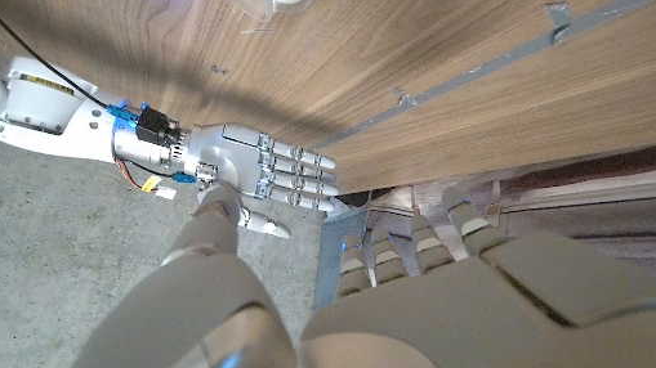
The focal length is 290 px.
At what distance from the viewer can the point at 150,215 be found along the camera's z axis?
74.3cm

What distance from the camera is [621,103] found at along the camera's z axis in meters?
0.302

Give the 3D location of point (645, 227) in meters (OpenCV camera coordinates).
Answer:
(0.391, 0.049, 0.333)

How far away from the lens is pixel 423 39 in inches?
11.30

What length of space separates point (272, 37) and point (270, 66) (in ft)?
0.168

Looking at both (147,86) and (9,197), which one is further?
(9,197)

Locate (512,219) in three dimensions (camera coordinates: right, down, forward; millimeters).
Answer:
(313, 56, 470)

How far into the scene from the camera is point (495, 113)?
0.369 m

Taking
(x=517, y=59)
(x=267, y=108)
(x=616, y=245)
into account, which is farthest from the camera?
(x=267, y=108)

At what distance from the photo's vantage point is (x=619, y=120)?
327 mm

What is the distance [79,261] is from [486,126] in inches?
33.91

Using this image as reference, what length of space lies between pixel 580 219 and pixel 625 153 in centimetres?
9.8

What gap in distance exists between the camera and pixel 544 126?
0.371 meters

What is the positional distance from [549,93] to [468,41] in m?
0.122

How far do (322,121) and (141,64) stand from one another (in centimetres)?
27.7

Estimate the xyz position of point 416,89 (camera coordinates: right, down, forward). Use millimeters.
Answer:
(111, -107, 361)

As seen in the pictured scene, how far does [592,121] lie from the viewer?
0.340 meters

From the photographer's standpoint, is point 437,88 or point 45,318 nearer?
point 437,88

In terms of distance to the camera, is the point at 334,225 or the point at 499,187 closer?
the point at 499,187

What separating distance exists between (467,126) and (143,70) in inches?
19.22

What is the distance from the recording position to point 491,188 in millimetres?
535

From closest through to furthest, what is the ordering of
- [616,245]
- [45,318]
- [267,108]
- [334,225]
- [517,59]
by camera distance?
[517,59] < [616,245] < [267,108] < [45,318] < [334,225]

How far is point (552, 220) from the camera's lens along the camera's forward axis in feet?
1.373
